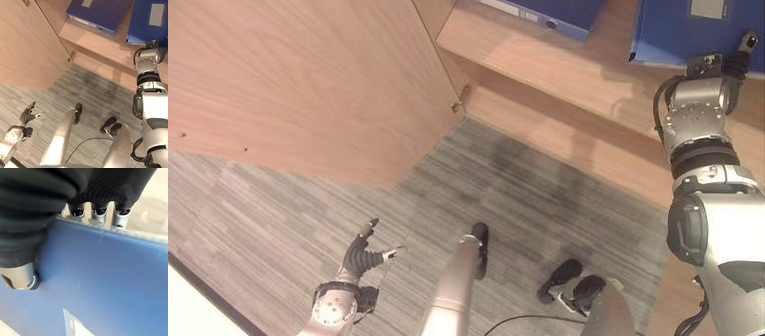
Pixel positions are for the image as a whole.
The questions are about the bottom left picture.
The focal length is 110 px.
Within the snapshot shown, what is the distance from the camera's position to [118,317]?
89 mm

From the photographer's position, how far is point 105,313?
9.2 centimetres

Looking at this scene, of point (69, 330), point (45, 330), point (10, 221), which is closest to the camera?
point (10, 221)

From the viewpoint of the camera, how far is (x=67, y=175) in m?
0.052

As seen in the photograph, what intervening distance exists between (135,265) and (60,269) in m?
0.056

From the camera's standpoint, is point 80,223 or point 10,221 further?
point 80,223

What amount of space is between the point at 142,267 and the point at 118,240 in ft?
0.073

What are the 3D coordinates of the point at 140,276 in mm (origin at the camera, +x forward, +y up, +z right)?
(72, -15, 35)

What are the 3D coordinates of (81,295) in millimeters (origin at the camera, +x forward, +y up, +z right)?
(95, -38, -3)

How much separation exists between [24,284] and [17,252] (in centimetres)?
3.6

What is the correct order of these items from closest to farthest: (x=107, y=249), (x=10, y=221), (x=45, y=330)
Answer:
1. (x=10, y=221)
2. (x=107, y=249)
3. (x=45, y=330)

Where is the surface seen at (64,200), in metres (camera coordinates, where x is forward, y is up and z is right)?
(0.066, 0.030, -0.012)

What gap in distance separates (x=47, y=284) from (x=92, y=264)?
55 mm

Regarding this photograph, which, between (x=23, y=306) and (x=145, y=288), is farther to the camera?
(x=23, y=306)

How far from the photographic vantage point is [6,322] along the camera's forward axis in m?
0.183

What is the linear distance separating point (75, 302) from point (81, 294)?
0.013m

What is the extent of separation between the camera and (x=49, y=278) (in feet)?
0.336

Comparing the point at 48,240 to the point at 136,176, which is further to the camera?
the point at 48,240

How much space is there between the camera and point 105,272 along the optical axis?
0.079 metres

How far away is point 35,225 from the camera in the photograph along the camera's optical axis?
0.210 ft

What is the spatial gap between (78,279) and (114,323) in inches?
1.90

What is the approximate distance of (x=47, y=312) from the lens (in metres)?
0.126

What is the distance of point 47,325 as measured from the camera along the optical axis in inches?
5.40
